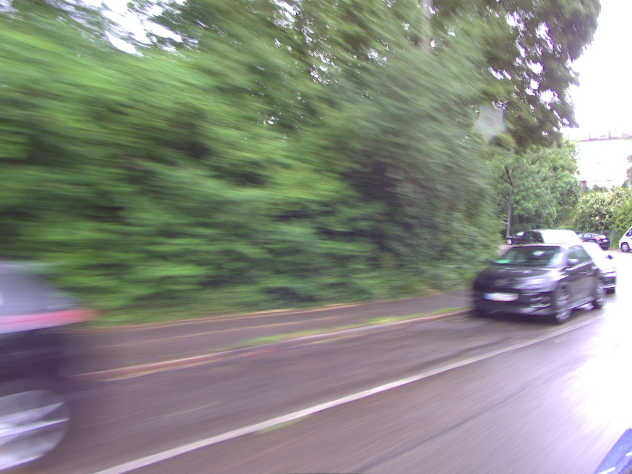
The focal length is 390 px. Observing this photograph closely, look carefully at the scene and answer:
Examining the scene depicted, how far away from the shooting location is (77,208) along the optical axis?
6.23m

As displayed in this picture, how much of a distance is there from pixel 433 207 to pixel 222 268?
7.05 metres

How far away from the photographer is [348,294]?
875cm

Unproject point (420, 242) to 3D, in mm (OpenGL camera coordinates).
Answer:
(2799, -136, -10464)

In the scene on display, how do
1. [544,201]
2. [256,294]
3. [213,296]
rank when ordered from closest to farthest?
[213,296] < [256,294] < [544,201]

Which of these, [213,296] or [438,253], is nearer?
[213,296]

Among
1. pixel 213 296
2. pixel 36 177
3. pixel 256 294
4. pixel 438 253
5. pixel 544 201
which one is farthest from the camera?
pixel 544 201

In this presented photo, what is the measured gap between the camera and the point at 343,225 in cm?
860

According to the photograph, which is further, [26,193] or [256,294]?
[256,294]

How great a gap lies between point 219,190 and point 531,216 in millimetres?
46144

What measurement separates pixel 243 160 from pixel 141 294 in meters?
2.88

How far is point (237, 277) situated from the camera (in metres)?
7.54

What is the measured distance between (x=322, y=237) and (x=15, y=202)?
539cm

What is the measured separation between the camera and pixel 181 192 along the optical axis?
6.63m

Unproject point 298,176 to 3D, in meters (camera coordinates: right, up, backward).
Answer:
(-0.35, 1.18, -7.91)

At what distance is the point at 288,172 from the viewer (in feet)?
26.1

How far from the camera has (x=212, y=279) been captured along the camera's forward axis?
7858mm

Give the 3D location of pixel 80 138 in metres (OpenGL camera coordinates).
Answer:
(-3.45, 1.39, -5.84)

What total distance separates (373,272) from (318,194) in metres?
2.52

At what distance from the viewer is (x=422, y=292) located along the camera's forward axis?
10.1 meters

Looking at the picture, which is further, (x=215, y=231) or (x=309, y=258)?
(x=309, y=258)

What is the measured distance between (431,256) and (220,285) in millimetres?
6404

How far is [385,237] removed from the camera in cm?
978
